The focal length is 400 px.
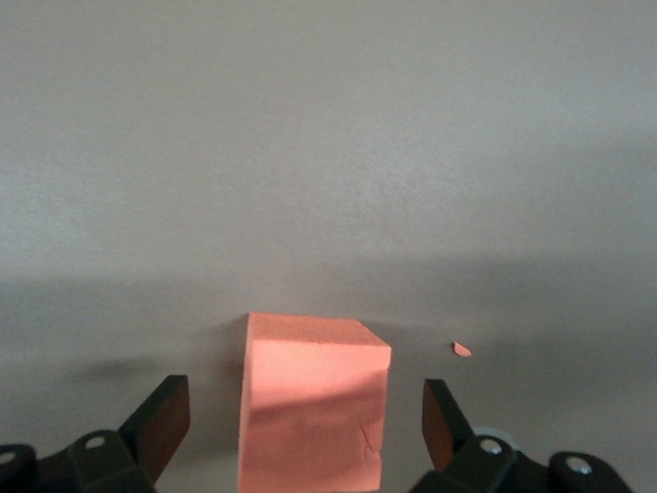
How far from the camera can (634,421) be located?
0.25m

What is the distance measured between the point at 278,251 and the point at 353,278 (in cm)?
4.3

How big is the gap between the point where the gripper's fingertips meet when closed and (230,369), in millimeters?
58

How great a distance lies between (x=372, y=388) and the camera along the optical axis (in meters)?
0.15

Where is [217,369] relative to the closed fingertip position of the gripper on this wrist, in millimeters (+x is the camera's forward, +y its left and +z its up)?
(39, 48, 2)

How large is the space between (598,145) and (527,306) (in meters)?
0.11

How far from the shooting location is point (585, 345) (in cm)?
24.5

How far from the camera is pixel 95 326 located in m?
0.19

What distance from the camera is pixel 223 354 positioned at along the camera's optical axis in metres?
0.20

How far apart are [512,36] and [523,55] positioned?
0.01 meters

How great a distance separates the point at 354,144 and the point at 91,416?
191 mm

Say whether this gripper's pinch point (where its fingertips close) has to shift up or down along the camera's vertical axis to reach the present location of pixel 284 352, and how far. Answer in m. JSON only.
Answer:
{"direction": "up", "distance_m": 0.025}

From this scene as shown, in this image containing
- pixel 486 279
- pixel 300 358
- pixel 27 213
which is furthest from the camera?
pixel 486 279

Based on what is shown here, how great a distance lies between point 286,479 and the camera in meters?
0.15

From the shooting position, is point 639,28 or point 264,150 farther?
point 639,28

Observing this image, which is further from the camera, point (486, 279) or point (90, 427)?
point (486, 279)

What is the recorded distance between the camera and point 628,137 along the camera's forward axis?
0.25m

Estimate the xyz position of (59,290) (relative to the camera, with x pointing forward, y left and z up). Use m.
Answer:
(0.190, 0.131, -0.019)

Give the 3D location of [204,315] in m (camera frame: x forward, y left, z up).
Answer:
(0.202, 0.065, -0.033)

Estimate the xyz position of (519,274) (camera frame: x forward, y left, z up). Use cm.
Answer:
(23.5, -11.2, -1.4)

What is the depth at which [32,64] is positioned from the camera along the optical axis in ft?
0.61

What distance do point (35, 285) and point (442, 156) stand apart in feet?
0.72

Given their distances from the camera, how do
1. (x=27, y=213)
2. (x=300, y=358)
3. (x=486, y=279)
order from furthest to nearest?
(x=486, y=279)
(x=27, y=213)
(x=300, y=358)

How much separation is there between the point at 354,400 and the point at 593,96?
235 mm

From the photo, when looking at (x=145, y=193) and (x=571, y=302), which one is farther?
(x=571, y=302)

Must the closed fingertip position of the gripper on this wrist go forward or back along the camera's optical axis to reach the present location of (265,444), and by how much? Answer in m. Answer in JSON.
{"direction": "back", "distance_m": 0.019}

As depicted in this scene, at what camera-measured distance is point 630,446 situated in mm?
251
